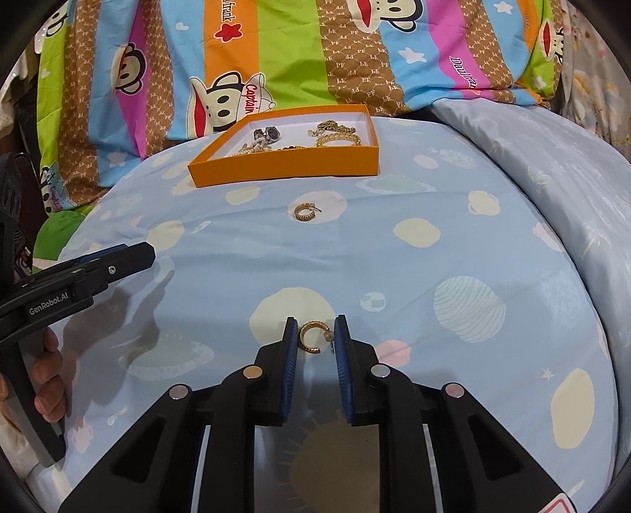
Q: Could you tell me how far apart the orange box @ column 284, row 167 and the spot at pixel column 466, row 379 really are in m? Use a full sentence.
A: The real-world distance between the orange box @ column 284, row 167 and the spot at pixel column 466, row 379 is approximately 0.229 meters.
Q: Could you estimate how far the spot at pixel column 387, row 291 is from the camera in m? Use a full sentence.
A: The camera sees the spot at pixel column 387, row 291 at a depth of 0.138 meters.
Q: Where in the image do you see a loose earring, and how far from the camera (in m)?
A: column 305, row 212, 0.196 meters
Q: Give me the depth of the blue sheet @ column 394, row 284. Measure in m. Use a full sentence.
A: The blue sheet @ column 394, row 284 lies at roughly 0.141 meters from the camera.
